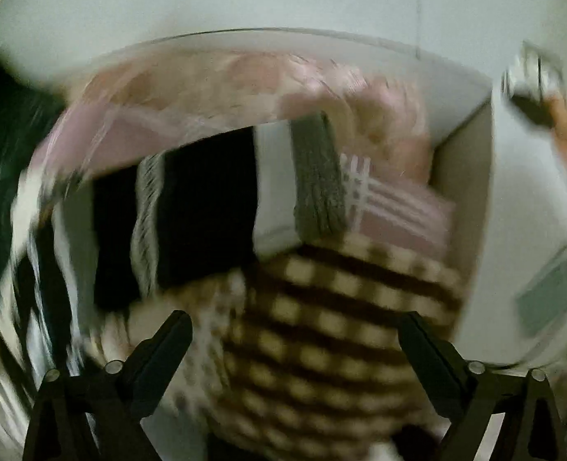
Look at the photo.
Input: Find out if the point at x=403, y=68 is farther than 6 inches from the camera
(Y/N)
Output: Y
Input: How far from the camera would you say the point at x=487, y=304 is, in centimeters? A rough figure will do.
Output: 17 centimeters
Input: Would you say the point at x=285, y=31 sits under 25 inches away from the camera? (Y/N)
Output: Y
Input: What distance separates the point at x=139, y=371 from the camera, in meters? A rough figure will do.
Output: 0.07 meters
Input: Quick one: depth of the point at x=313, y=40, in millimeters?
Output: 248 millimeters
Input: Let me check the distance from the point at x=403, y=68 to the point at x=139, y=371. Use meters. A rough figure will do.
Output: 0.33 meters
